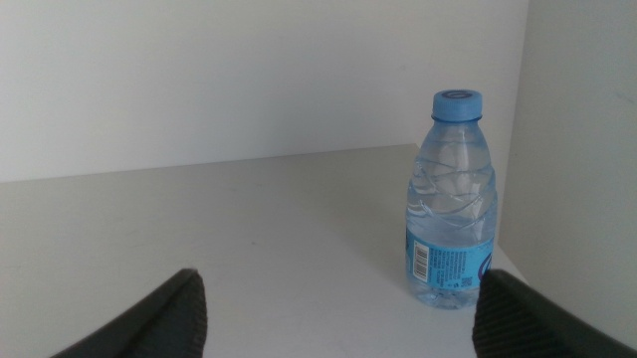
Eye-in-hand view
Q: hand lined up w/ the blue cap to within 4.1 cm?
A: no
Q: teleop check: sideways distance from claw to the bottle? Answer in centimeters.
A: right 9 cm
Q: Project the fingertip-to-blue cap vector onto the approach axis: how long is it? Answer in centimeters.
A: approx. 20 cm
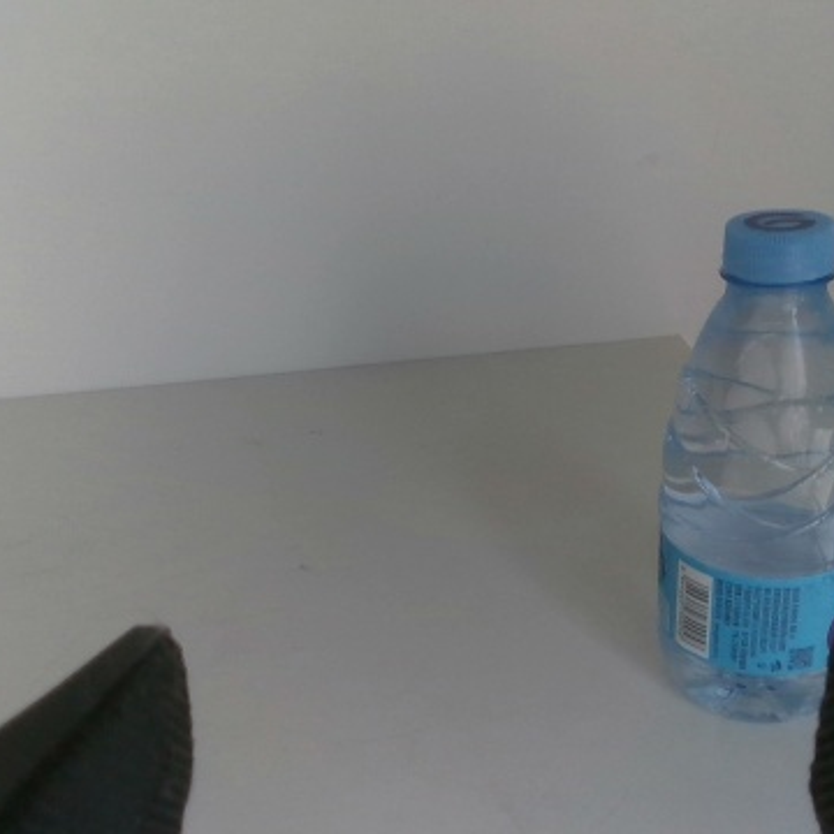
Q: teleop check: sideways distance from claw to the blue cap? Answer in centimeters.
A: right 9 cm
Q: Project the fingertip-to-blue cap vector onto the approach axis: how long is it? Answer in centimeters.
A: approx. 20 cm
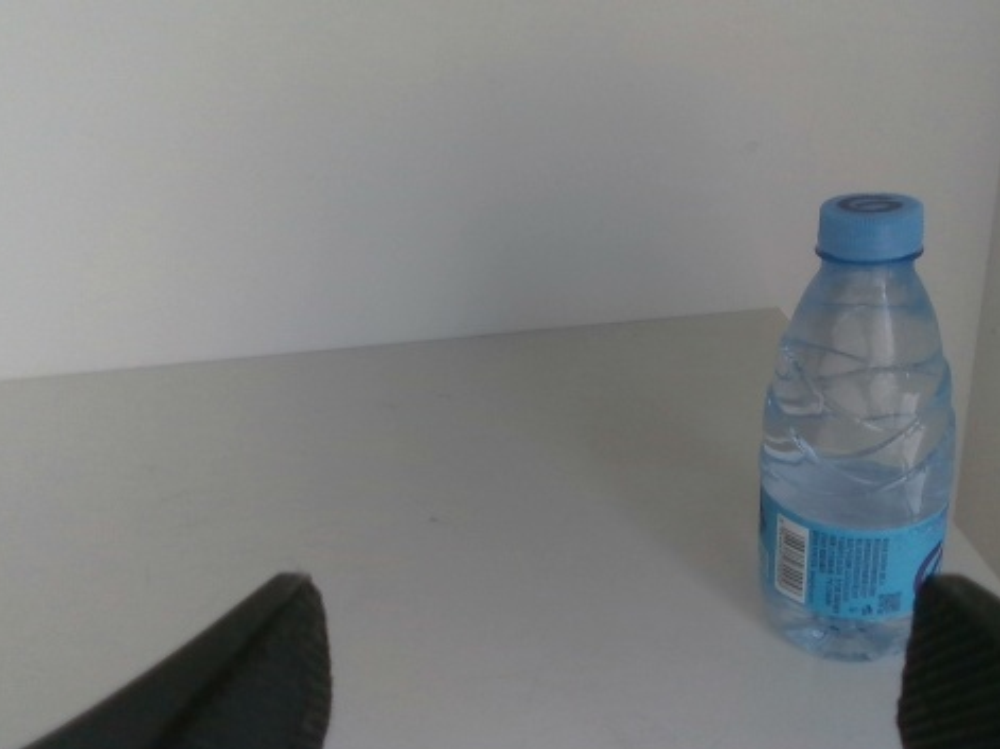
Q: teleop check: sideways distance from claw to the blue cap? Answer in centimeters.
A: right 9 cm
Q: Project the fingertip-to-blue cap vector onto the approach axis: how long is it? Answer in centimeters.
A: approx. 20 cm
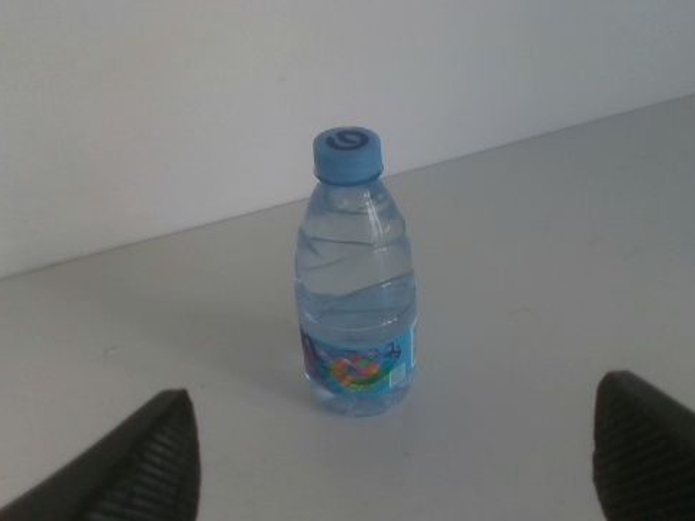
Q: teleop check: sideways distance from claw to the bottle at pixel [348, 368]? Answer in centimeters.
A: left 2 cm
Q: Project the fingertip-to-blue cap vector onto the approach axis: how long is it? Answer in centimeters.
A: approx. 19 cm
